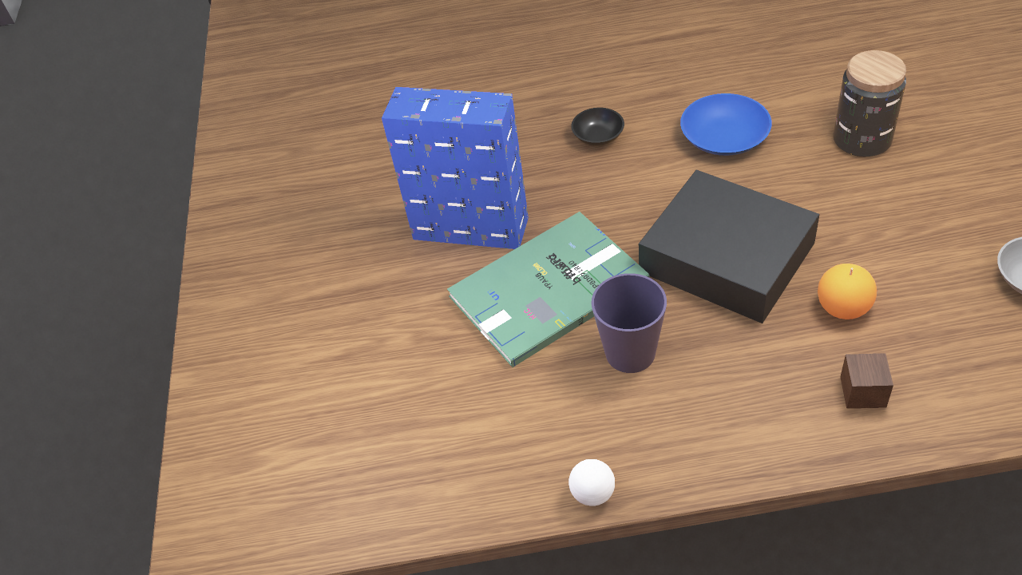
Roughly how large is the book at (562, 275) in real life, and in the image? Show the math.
Real span ≈ 21.7 cm
Edge pixels: (478, 328), (614, 243)
Span in pixels = sqrt((614 - 478)^2 + (328 - 243)^2) = 160 px
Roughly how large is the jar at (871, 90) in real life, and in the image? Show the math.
Real span ≈ 14.1 cm
Edge pixels: (857, 155), (881, 51)
Span in pixels = sqrt((881 - 857)^2 + (155 - 51)^2) = 107 px
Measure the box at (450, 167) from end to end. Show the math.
Real span ≈ 16.0 cm
Edge pixels: (397, 175), (520, 159)
Span in pixels = sqrt((520 - 397)^2 + (175 - 159)^2) = 124 px
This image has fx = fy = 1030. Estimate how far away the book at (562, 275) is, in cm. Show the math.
Distance from the camera = focal length * real span / span in pixels = 1030 * 21.7 / 160 = 139.7 cm
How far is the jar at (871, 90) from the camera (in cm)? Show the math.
Distance from the camera = focal length * real span / span in pixels = 1030 * 14.1 / 107 = 135.7 cm
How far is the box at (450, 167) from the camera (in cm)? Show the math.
Distance from the camera = focal length * real span / span in pixels = 1030 * 16.0 / 124 = 132.9 cm
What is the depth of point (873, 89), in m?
1.338
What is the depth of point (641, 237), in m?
1.376
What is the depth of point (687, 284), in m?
1.294
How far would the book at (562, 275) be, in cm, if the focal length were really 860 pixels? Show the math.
Distance from the camera = focal length * real span / span in pixels = 860 * 21.7 / 160 = 116.6 cm
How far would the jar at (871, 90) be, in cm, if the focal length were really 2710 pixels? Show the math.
Distance from the camera = focal length * real span / span in pixels = 2710 * 14.1 / 107 = 357.1 cm
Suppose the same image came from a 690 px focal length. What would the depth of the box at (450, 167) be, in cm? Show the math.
Distance from the camera = focal length * real span / span in pixels = 690 * 16.0 / 124 = 89.0 cm
